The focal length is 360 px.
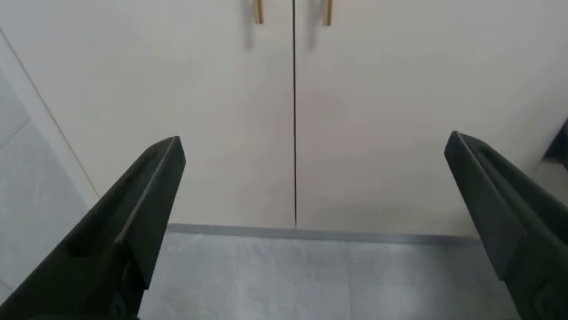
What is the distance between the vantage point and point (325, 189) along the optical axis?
2.329ft

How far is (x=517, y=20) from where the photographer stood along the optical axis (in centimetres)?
44.8

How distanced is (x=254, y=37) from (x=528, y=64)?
0.388 metres

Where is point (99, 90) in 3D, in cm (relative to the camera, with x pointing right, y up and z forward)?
(-29.6, 11.1, 57.2)

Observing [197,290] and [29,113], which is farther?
[197,290]

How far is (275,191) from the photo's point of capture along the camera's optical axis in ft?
2.370

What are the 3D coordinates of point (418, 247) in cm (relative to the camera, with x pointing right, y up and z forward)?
(34.6, -22.5, 90.1)

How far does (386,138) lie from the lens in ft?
1.985

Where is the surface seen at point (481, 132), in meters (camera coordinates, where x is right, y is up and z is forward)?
(0.327, 0.046, 0.577)

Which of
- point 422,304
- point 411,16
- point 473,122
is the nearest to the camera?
point 411,16

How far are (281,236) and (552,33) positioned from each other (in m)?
0.705

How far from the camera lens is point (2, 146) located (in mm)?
567

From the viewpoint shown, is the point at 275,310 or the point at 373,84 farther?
the point at 275,310

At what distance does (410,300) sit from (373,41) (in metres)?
0.603

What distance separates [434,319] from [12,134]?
0.893 meters

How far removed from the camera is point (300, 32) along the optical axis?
48.2 centimetres

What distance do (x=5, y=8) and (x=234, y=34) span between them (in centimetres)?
31.2

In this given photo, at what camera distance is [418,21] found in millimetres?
458

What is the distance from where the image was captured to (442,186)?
2.230ft

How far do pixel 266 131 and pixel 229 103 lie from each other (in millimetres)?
80

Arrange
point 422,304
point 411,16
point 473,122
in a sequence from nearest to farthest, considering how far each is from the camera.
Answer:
1. point 411,16
2. point 473,122
3. point 422,304

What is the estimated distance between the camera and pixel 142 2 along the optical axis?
46.7cm
